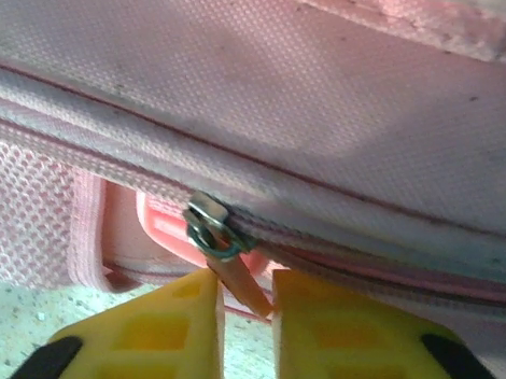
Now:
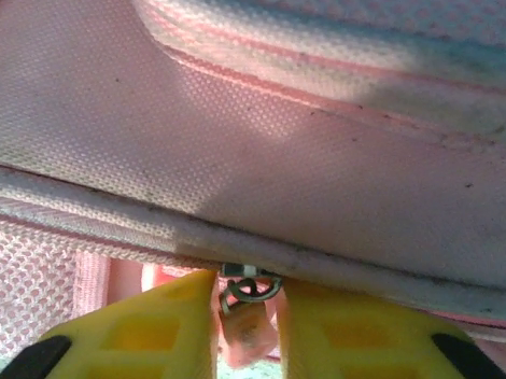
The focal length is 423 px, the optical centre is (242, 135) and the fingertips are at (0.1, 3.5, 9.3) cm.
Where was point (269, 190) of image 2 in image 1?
[245, 88]
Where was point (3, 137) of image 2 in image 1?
out of view
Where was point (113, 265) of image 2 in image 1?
[107, 196]
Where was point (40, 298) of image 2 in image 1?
[39, 225]
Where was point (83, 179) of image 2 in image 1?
[55, 67]
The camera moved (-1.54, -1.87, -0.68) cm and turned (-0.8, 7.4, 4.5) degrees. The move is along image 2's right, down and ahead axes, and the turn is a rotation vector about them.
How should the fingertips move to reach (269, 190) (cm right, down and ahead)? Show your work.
Match in image 1: (245, 88)
Lens distortion: small
Corrected for the turn = (245, 88) rotated by (0.8, -7.4, -4.5) degrees = (186, 84)
Shift in y = 84 - 190 = -106 px
Pixels from centre = 84 - 135 = -51 px
Depth = (focal length · move down - pixels from centre · move ahead) / shift = (423 · (-1.87) - (-51) · (-0.68)) / (-106) = (-791.01 - 34.68) / (-106) = -825.69 / (-106) = 7.8 cm
Right of the camera = (x - centre x) · depth / focal length = (269 - 242) · 7.8 / 423 = 0.5 cm
Down from the camera = (y - centre y) · depth / focal length = (190 - 135) · 7.8 / 423 = 1.0 cm
Offset = (right, down, depth) - fingertips = (0.5, 1.0, 7.8) - (0.1, 3.5, 9.3) = (0.4, -2.5, -1.5) cm
Between the fingers? no
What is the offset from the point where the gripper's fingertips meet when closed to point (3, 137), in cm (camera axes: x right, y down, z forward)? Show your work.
Match in image 1: out of view, so can't triangulate
Estimated depth ≈ 7.3 cm
Right of the camera = (x - centre x) · depth / focal length = (3 - 242) · 7.3 / 423 = -4.1 cm
Down from the camera = (y - centre y) · depth / focal length = (137 - 135) · 7.3 / 423 = 0.0 cm
Offset = (right, down, depth) - fingertips = (-4.1, 0.0, 7.3) - (0.1, 3.5, 9.3) = (-4.2, -3.5, -2.0) cm
Between the fingers? no
